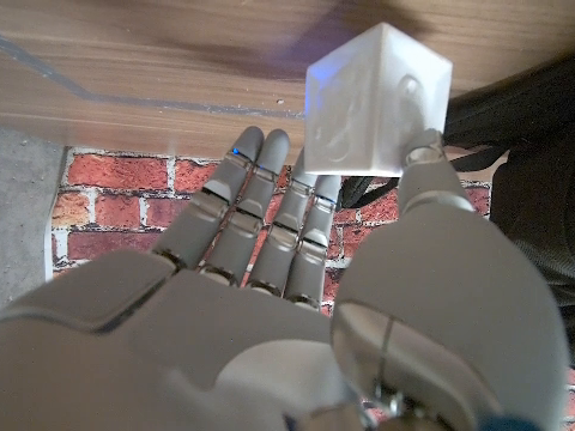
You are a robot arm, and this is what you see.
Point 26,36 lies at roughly 0.17 m from the camera.
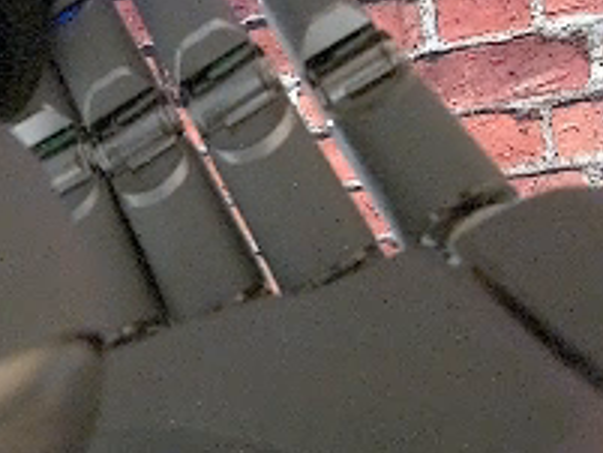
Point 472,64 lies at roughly 0.72 m from the camera.
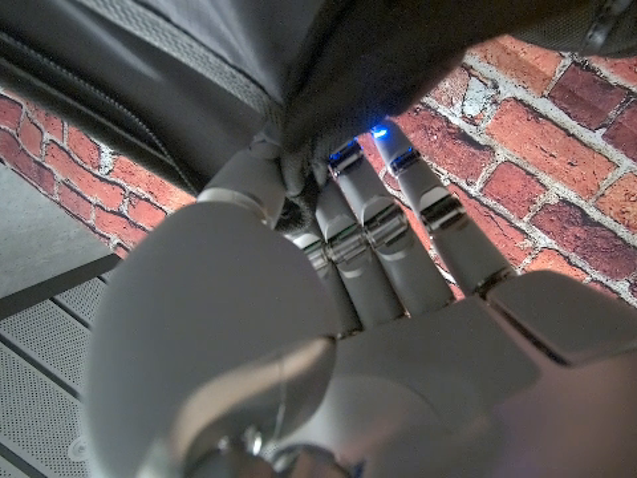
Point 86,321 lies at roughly 1.29 m from the camera.
